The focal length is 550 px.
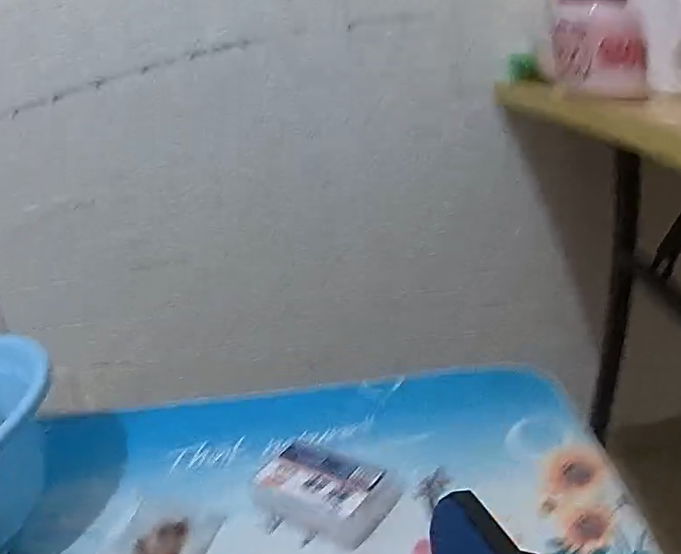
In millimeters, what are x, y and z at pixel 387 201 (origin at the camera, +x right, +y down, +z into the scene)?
(72, -114, 816)

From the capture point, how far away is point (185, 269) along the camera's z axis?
844 millimetres

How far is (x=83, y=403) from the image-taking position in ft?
3.077

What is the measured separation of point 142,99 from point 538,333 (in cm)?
74.7

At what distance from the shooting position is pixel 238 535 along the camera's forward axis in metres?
0.299

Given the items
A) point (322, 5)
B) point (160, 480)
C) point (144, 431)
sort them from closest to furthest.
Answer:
point (160, 480)
point (144, 431)
point (322, 5)

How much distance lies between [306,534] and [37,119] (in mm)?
745

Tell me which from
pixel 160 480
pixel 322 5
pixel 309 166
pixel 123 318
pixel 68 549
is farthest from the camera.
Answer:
pixel 123 318

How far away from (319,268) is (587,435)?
0.560 meters

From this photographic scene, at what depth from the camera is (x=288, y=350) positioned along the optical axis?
90.6 cm

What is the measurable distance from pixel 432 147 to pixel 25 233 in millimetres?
674

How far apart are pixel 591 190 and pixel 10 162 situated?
3.104 ft

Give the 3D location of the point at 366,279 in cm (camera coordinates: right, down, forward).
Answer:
(4.2, 0.3, 86.4)

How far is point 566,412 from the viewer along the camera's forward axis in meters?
0.381

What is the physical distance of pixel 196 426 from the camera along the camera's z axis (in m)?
0.412

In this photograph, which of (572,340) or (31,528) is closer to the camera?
(31,528)

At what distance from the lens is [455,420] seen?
38.9 centimetres

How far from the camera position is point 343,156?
789 mm

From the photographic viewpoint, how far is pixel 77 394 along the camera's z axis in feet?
3.051

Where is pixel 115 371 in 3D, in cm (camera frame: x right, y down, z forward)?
(-40.5, 17.0, 91.4)

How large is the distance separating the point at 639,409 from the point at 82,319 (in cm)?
111.0

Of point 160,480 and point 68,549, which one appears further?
point 160,480
